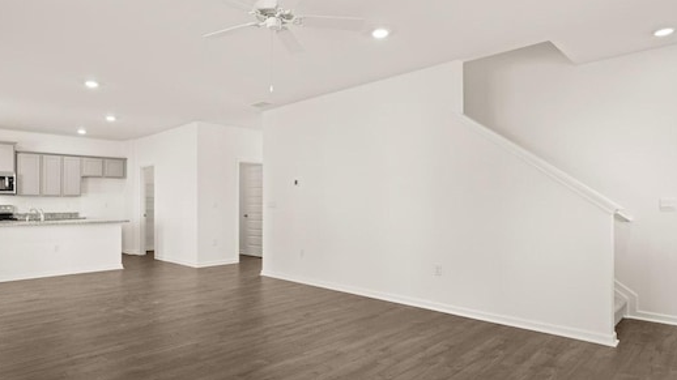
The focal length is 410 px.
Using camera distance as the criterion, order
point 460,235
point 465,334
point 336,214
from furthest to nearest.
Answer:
1. point 336,214
2. point 460,235
3. point 465,334

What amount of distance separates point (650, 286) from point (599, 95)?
2.08 meters

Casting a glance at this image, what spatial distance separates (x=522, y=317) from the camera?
161 inches

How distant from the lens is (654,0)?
3.22m

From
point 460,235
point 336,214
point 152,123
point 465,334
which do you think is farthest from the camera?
point 152,123

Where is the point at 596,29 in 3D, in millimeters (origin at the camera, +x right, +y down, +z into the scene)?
(2296, -1427, 3766)

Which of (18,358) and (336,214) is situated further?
(336,214)

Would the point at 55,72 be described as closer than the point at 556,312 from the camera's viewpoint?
No

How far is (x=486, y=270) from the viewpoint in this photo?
14.2 ft

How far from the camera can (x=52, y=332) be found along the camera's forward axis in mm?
3717

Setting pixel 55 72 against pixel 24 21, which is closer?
pixel 24 21

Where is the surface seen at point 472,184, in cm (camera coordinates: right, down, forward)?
(144, -5, 446)

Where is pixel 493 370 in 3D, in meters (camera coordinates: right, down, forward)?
(1.13, 1.33, 3.00)

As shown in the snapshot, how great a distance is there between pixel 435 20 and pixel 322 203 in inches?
121

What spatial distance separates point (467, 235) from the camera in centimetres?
448

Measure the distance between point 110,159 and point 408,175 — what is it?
761 cm

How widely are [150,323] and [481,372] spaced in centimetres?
312

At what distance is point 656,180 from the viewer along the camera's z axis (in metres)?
4.26

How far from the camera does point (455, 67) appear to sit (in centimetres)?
460

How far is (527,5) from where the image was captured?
331 cm

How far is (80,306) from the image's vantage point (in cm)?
469

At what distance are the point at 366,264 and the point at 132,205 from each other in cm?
682

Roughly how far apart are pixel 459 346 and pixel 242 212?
6.92 m
